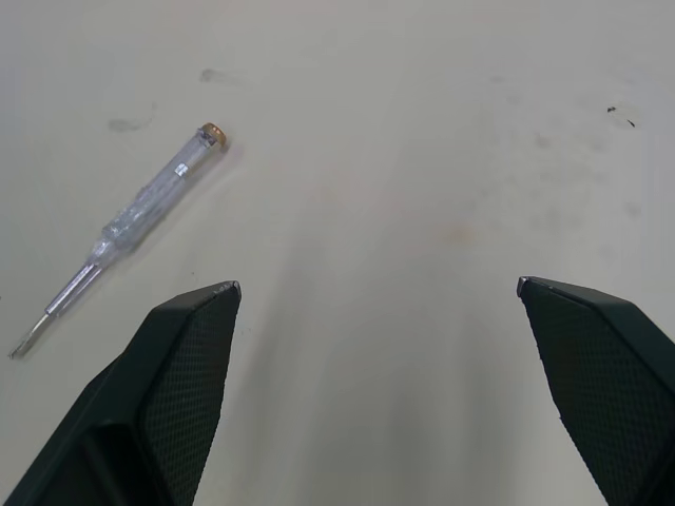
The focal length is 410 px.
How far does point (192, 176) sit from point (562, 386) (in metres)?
0.178

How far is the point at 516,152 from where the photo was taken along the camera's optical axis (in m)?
0.200

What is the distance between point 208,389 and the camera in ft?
0.259

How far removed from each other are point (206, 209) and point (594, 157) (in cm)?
18.9

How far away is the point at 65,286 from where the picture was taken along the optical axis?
7.06 inches

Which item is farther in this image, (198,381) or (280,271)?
(280,271)

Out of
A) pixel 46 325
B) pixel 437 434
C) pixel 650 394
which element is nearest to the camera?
pixel 650 394

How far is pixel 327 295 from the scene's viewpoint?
0.175 metres

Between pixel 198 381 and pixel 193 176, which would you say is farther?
pixel 193 176

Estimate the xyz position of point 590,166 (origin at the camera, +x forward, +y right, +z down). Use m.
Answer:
(0.196, 0.120, -0.042)

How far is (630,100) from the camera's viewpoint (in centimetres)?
21.2

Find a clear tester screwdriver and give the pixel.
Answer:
(148, 211)

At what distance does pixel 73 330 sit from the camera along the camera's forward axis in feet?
0.577

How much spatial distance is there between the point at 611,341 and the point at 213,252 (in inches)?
6.24

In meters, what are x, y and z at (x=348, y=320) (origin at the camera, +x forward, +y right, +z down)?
(0.169, 0.003, 0.028)

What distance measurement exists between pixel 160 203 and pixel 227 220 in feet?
0.108

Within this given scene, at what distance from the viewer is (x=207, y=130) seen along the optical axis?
200 millimetres

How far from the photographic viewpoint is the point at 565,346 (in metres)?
0.083
